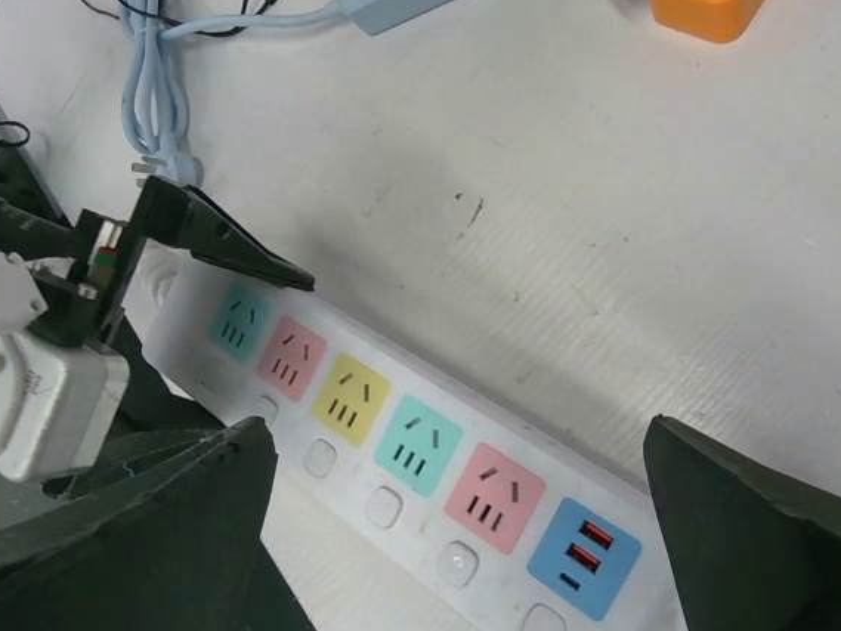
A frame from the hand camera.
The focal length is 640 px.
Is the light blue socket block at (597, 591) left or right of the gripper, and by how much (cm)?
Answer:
4.9 centimeters to the right
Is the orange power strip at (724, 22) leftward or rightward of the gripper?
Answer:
right
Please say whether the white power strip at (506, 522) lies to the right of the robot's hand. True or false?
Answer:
true
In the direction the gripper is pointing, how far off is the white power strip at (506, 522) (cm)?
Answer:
2.8 centimeters
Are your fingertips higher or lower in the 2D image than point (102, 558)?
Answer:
higher
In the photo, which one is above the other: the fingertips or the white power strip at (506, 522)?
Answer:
the fingertips
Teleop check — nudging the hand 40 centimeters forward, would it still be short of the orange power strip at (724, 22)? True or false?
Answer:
false
